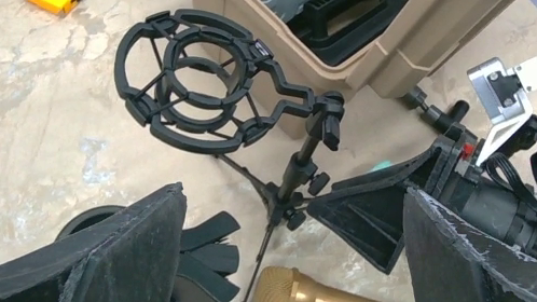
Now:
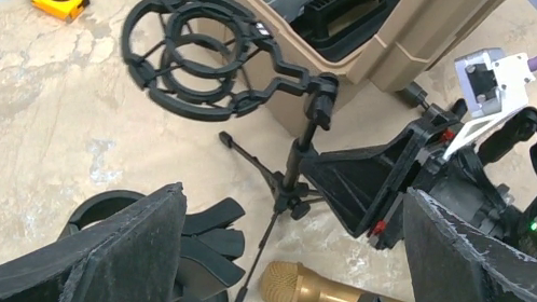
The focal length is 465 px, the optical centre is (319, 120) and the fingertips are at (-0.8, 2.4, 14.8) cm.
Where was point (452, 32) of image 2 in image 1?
[456, 41]
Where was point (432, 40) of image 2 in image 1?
[435, 49]
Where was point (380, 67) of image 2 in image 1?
[380, 73]
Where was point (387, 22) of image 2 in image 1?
[389, 29]
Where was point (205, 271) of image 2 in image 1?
[197, 288]
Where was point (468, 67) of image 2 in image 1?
[490, 75]
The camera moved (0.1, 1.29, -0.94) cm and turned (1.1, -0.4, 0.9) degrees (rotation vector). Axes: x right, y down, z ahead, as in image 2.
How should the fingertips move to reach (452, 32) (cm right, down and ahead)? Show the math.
Same point in image 1: (456, 41)
Lens distortion: small
Corrected for the turn = (456, 41) rotated by (-1.1, 0.4, -0.9) degrees = (458, 48)
Parallax in y = 48 - 32 = 16 px
Pixels from centre = 48 - 120 = -72 px
Depth = (focal length * move down - pixels from centre * move ahead) / parallax = (465 * 1.29 - (-72) * (-0.94)) / 16 = (599.85 - 67.68) / 16 = 532.17 / 16 = 33.3 cm
Right of the camera = (x - centre x) * depth / focal length = (452 - 319) * 33.3 / 465 = 9.5 cm
Down from the camera = (y - centre y) * depth / focal length = (32 - 120) * 33.3 / 465 = -6.3 cm
Offset = (right, down, depth) - fingertips = (9.5, -6.3, 33.3) - (-0.8, 2.4, 14.8) = (10.3, -8.7, 18.5) cm
Between the fingers? no
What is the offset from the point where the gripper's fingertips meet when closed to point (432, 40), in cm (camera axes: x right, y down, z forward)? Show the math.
Same point in image 1: (435, 49)
Lens distortion: small
Corrected for the turn = (435, 49) rotated by (-1.1, 0.4, -0.9) degrees = (437, 56)
Parallax in y = 56 - 40 = 16 px
Pixels from centre = 56 - 120 = -64 px
Depth = (focal length * move down - pixels from centre * move ahead) / parallax = (465 * 1.29 - (-64) * (-0.94)) / 16 = (599.85 - 60.16) / 16 = 539.69 / 16 = 33.7 cm
Right of the camera = (x - centre x) * depth / focal length = (432 - 319) * 33.7 / 465 = 8.2 cm
Down from the camera = (y - centre y) * depth / focal length = (40 - 120) * 33.7 / 465 = -5.8 cm
Offset = (right, down, depth) - fingertips = (8.2, -5.8, 33.7) - (-0.8, 2.4, 14.8) = (9.0, -8.2, 18.9) cm
Between the fingers? no
